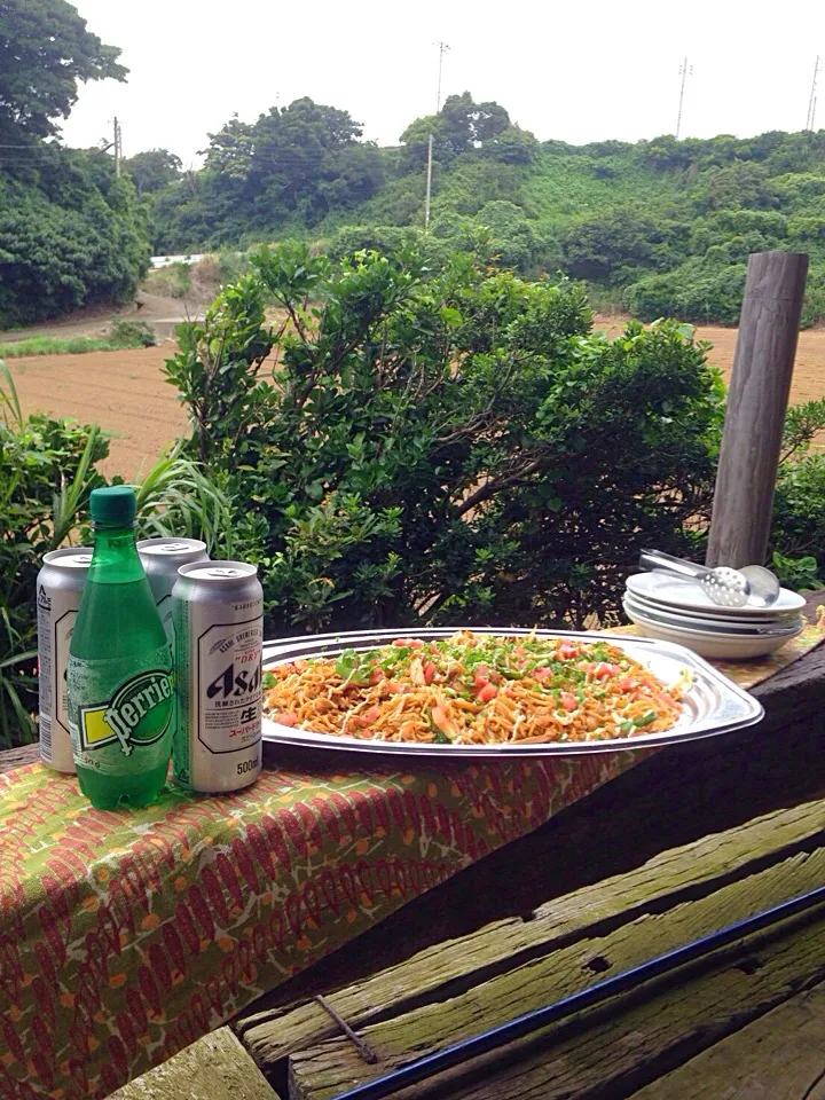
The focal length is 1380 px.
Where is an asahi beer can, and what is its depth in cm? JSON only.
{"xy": [218, 676], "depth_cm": 101.3}
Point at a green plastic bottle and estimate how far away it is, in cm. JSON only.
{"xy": [118, 668], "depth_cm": 98.1}
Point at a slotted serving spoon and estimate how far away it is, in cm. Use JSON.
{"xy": [720, 580], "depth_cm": 145.9}
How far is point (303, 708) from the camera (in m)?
1.158
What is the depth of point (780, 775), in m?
1.376
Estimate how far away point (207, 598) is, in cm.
100.2
